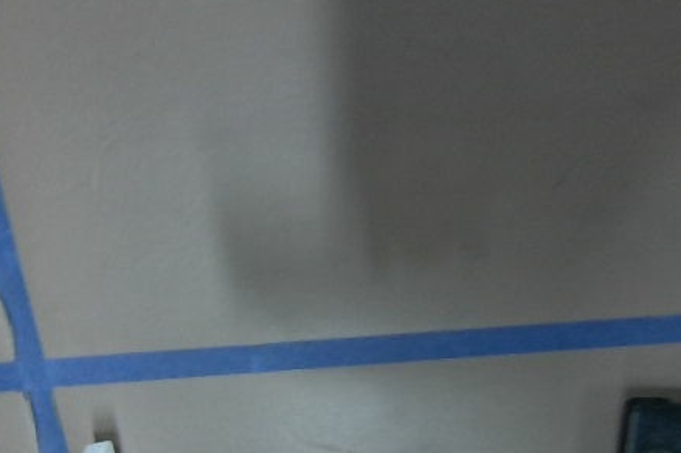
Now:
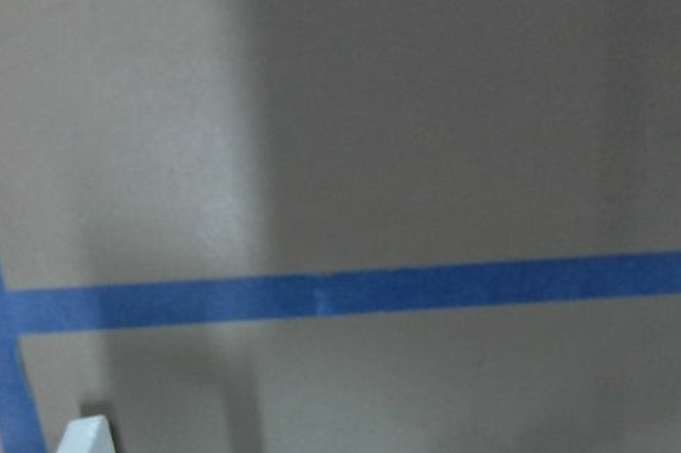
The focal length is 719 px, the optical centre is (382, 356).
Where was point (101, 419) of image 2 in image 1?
[108, 443]
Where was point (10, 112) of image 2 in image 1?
[48, 247]
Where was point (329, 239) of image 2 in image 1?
[259, 322]
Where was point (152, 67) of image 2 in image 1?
[139, 217]
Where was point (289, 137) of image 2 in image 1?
[229, 258]
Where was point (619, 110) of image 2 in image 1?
[448, 237]
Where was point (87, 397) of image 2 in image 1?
[99, 429]
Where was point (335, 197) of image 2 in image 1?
[262, 295]
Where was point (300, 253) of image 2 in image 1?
[240, 332]
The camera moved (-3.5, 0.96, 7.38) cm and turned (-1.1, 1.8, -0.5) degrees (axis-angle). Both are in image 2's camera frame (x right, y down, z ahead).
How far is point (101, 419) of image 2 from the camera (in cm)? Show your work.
In image 1: (108, 443)
Lens distortion: small
With the camera's turn undone = (108, 443) rotated by (1.1, -1.8, 0.5) degrees = (82, 428)
Parallax in x = 82 - 101 = -19 px
Pixels from centre = 82 - 382 = -300 px
Depth = (focal length · move right - pixels from centre · move ahead) / parallax = (719 · (-3.5) - (-300) · 7.38) / (-19) = (-2516.5 - (-2214)) / (-19) = -302.5 / (-19) = 15.9 cm
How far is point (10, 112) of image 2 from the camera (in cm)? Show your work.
In image 1: (48, 247)
Lens distortion: small
With the camera's turn undone = (48, 247) rotated by (1.1, -1.8, 0.5) degrees = (20, 228)
Parallax in y = 228 - 112 = 116 px
Pixels from centre = 228 - 356 = -128 px
Depth = (focal length · move down - pixels from centre · move ahead) / parallax = (719 · 0.96 - (-128) · 7.38) / 116 = (690.24 - (-944.64)) / 116 = 1634.88 / 116 = 14.1 cm
